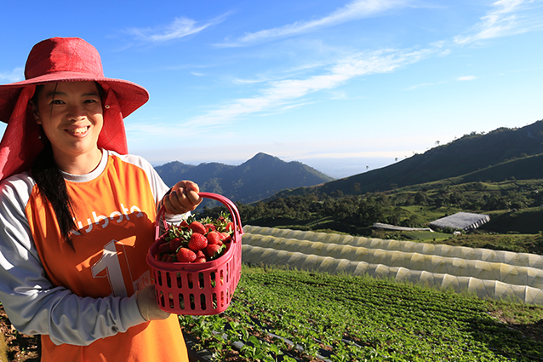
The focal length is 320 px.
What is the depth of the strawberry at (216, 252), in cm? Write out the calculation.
Edges: (205, 251), (224, 251)
Real size: about 8.5 cm
Apparent size = 224 - 205 = 19 px
Distance from the camera = focal length * real size / apparent size = 320 * 8.5 / 19 = 143.2 cm
